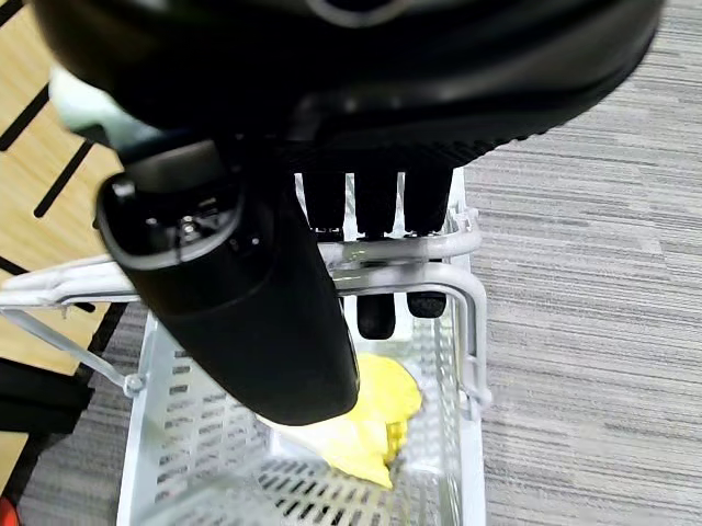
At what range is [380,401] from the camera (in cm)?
41.2

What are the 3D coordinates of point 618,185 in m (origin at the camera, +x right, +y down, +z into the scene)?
(0.645, -0.213, 0.792)

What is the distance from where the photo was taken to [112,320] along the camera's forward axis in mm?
650

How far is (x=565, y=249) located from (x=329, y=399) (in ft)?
2.60

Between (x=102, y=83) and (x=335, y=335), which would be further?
(x=335, y=335)

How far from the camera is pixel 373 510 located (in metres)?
0.31

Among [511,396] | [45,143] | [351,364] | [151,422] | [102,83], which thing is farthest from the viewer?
[511,396]

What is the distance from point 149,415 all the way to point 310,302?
297 mm

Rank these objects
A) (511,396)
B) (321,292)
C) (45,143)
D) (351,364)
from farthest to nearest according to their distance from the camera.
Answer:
(511,396)
(45,143)
(351,364)
(321,292)

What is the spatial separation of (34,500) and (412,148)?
836 millimetres

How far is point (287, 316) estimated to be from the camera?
6.1cm

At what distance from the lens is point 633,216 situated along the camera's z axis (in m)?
0.75

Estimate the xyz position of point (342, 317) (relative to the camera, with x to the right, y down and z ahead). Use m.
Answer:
(-0.002, 0.010, 0.079)

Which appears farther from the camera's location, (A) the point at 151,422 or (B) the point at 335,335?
(A) the point at 151,422

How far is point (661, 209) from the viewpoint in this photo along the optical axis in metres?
0.75

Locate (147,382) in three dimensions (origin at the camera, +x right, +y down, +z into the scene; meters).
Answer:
(-0.173, 0.093, 0.283)

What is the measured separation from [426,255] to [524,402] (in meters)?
0.58

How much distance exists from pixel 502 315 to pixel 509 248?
0.539 feet

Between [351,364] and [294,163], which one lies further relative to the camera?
[351,364]

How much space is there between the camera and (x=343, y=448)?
1.278 ft

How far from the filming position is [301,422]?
91 mm

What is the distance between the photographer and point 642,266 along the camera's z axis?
684mm

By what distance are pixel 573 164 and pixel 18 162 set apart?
3.584 ft
